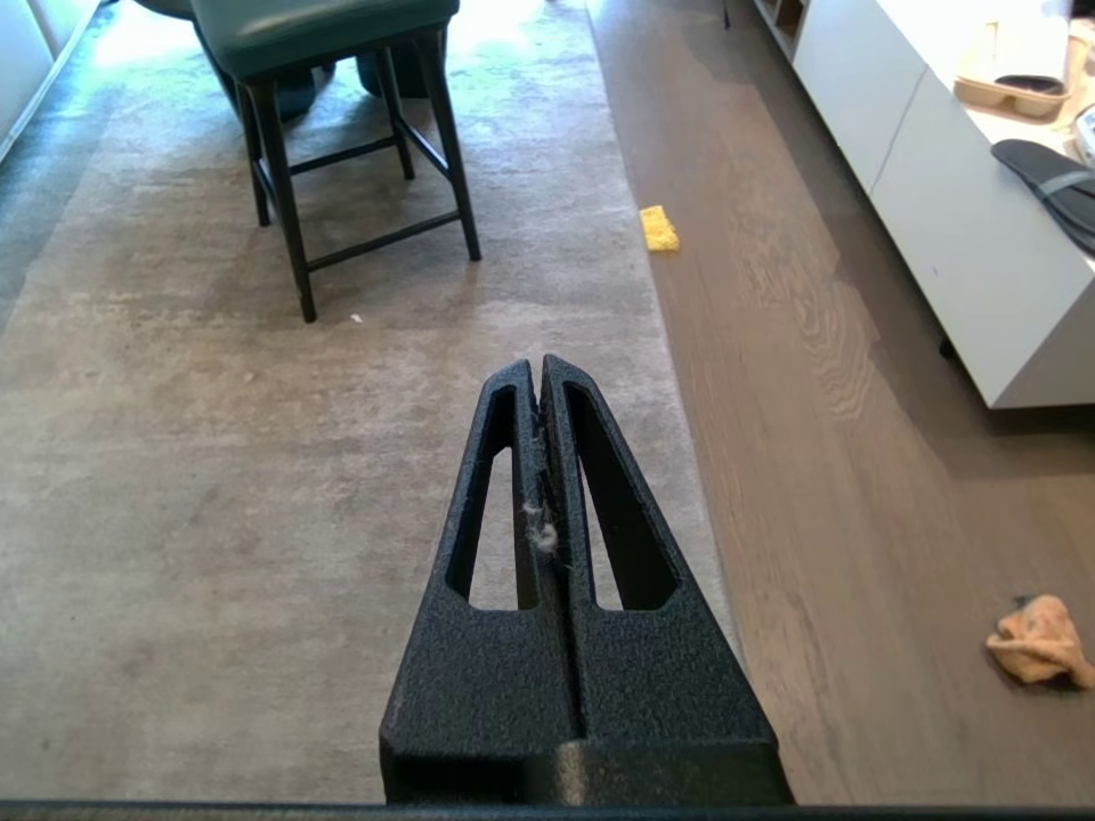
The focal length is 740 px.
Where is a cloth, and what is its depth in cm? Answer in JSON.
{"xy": [1039, 643], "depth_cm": 101.0}
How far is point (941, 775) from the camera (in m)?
0.98
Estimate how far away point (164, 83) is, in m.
2.26
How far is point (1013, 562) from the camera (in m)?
1.16
